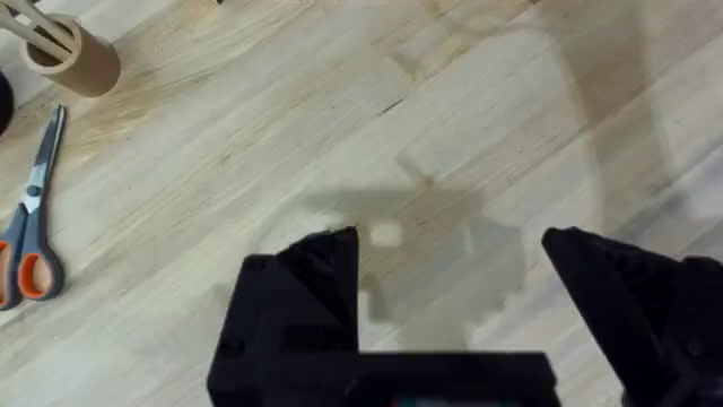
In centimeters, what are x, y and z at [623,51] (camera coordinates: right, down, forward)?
(26.9, -15.8, 41.7)

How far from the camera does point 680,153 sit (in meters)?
0.406

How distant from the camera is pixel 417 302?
0.401 meters

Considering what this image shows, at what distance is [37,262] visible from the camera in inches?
16.06

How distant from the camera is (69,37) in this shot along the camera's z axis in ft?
1.260

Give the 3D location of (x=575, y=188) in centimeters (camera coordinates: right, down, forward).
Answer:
(21.5, -1.9, 40.6)

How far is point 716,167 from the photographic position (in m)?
0.404

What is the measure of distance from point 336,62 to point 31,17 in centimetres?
27.5

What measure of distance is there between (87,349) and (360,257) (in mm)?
285

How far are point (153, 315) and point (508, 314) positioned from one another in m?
0.349

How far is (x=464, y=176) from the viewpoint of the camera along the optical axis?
0.411 metres

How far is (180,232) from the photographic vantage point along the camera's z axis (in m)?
0.415

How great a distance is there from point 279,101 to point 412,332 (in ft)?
0.880

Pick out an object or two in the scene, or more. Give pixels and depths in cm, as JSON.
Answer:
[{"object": "wooden cup", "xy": [73, 57], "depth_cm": 37.5}]

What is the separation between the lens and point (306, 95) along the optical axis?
0.424 metres

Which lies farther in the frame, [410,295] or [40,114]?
[40,114]

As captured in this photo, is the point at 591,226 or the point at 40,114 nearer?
the point at 591,226
